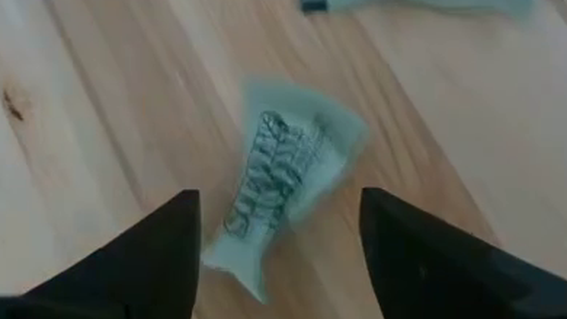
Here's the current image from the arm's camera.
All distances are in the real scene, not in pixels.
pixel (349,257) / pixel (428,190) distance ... 26 mm.
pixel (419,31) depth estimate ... 126 mm.
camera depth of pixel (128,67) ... 133 mm.
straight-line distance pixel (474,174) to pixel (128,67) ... 98 mm.
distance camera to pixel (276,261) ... 125 mm.
